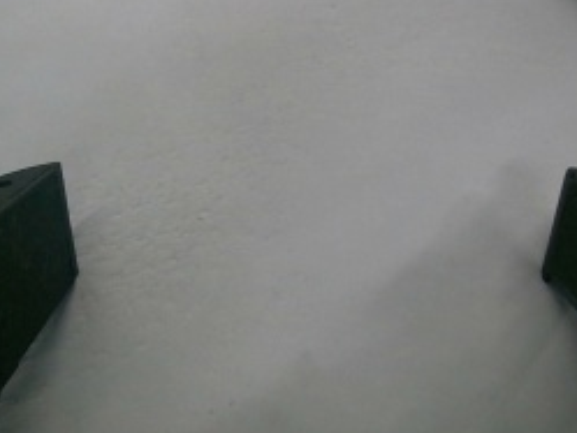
Prompt: how far away is the point at (x=260, y=214) from the camera in this shot
Use inches. Just the number.
Response: 4.0

Prompt: More than 6 in between the camera and the point at (x=316, y=385)?
Response: No.

Prompt: What's the range from the camera to the point at (x=5, y=165) (inches)? Just the number.
Response: 4.1

Prompt: For this image, is the point at (x=260, y=149) less than 2 in away from the camera?
Response: No.

Prompt: I'm checking: the point at (x=163, y=292) further than 5 in from the camera?
Response: No.

